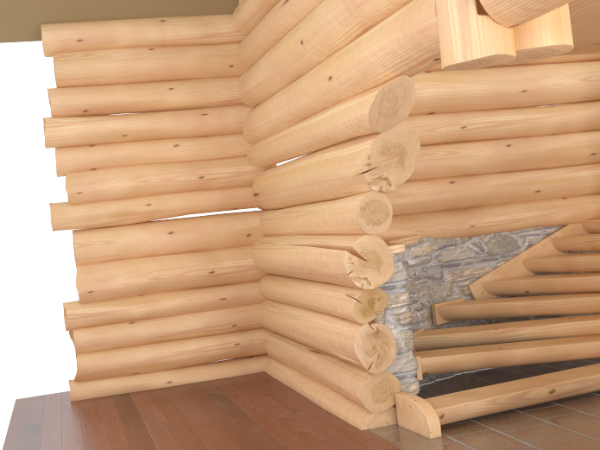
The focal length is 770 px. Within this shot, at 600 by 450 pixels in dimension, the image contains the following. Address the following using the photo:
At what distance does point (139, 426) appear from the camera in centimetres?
730

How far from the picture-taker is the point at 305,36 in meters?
6.84

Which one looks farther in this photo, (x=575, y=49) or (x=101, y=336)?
(x=101, y=336)

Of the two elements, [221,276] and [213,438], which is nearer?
[213,438]

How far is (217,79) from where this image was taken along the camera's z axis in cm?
924

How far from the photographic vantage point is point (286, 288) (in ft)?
27.3

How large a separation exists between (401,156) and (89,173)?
13.7 ft

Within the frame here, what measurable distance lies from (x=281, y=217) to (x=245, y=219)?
0.93m

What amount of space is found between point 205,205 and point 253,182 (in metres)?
0.65

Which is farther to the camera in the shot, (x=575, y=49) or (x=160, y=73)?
(x=160, y=73)

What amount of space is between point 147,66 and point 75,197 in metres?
1.75

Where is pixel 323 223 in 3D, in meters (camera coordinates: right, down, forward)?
(0.22, -0.02, 7.23)

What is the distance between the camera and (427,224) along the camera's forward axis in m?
8.06

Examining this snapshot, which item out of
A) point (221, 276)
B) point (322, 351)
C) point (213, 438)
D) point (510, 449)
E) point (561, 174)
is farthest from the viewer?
point (221, 276)

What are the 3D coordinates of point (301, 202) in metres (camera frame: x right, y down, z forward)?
(0.02, -0.23, 8.00)

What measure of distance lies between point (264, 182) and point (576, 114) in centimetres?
348

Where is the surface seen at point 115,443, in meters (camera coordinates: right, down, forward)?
(-1.65, 1.96, 6.77)

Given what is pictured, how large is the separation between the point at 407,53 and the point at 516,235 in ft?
12.9

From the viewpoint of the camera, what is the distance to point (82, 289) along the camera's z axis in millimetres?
8677

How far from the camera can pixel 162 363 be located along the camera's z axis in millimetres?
9005

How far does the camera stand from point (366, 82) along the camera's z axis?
5887 mm

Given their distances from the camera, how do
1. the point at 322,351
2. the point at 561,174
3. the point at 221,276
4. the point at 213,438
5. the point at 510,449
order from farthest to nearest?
1. the point at 221,276
2. the point at 561,174
3. the point at 322,351
4. the point at 213,438
5. the point at 510,449

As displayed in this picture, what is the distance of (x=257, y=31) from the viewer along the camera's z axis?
8410 millimetres
